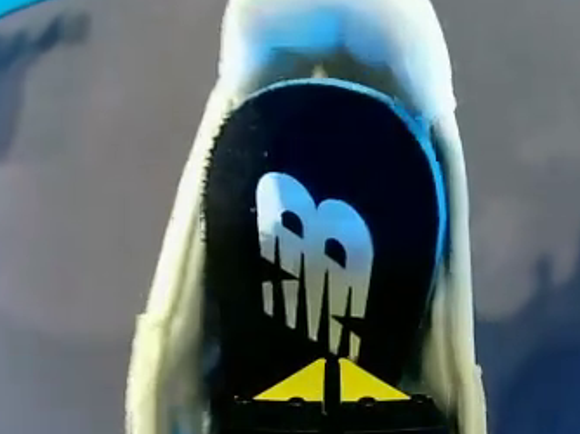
Give the depth of the surface at (148, 266) relative to the camera. [inches] A rough figure will do. Number only. 7
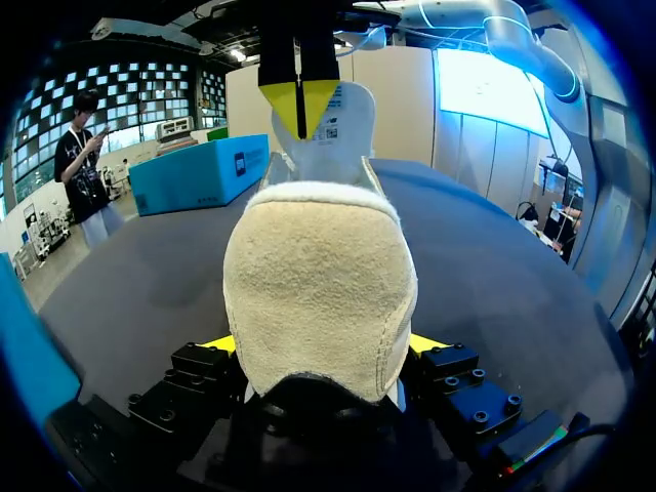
Give the depth of the surface at (404, 158) relative to the camera. [inches] A rough figure will do. Number only. 77
